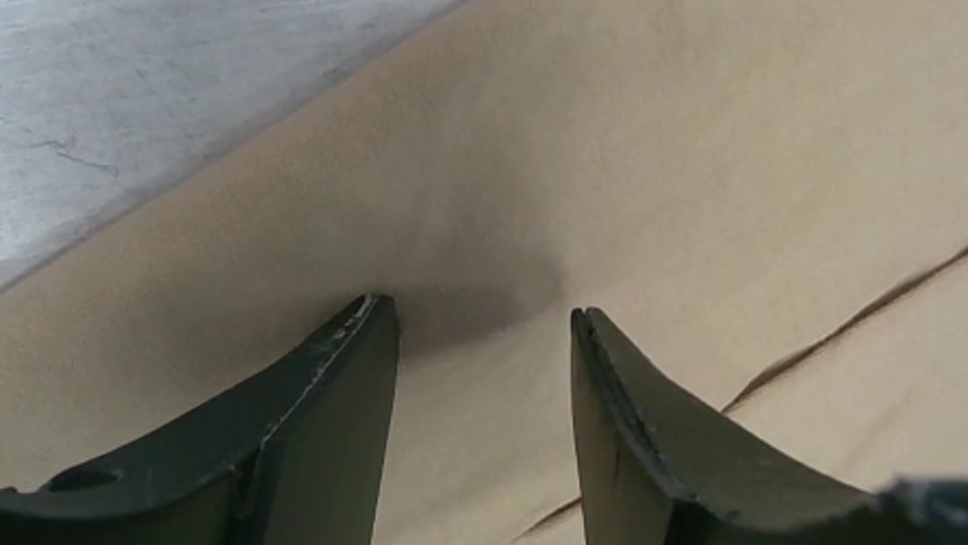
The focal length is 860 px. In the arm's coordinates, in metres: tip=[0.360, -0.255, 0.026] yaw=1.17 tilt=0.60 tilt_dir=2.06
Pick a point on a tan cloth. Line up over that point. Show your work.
Tan cloth: at (736, 116)
Where the gripper would land: (457, 293)
Offset right in the image ~ 0.058 m
Offset up in the image ~ 0.028 m
Image right, in the arm's axes = (cos(yaw), sin(yaw)) = (cos(1.17), sin(1.17)) = (0.390, 0.921)
Image up, in the arm's axes = (-sin(yaw), cos(yaw)) = (-0.921, 0.390)
Move = offset right * image right + offset up * image up = 0.058 * (0.390, 0.921) + 0.028 * (-0.921, 0.390) = (-0.003, 0.064) m
New position = tip + move = (0.360, -0.255) + (-0.003, 0.064) = (0.357, -0.191) m
Distance to move = sqrt((-0.003)**2 + 0.064**2) = 0.064 m
Lined up to begin with (within 0.02 m)? 0.064 >= 0.02, so no
